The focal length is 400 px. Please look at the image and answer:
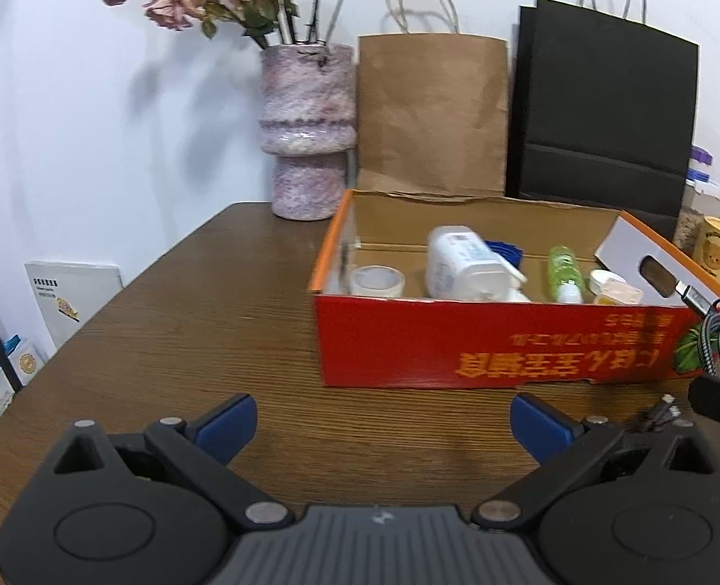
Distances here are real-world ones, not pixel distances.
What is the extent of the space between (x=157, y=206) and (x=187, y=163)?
11.8 centimetres

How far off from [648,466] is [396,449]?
16.3 cm

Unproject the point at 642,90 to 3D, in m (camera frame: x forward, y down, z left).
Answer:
(0.365, -0.263, -0.355)

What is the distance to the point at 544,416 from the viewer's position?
107 millimetres

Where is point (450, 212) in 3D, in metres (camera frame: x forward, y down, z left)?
(0.420, -0.087, -0.098)

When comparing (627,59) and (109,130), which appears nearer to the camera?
(627,59)

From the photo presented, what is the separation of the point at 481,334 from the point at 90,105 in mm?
836

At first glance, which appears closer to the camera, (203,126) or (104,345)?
(104,345)

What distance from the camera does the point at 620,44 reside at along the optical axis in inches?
13.67

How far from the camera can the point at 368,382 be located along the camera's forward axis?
25.0cm

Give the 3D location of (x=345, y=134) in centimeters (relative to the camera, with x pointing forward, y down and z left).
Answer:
(49.3, -20.6, 2.0)

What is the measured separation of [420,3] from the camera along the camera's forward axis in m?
0.461

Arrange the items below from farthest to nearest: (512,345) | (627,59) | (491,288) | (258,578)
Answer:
(627,59)
(491,288)
(512,345)
(258,578)

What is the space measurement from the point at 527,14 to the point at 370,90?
0.800 feet

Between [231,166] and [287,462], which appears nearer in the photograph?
[287,462]

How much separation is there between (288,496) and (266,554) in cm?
15.3

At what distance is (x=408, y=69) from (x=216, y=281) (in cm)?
36.3

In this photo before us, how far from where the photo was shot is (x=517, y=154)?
476 millimetres

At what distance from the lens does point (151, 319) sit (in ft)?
1.079

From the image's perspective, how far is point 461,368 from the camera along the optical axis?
24.0cm

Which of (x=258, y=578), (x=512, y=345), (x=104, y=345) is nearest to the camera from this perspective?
(x=258, y=578)

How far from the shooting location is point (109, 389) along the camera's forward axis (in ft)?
0.808

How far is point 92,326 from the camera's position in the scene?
12.46 inches
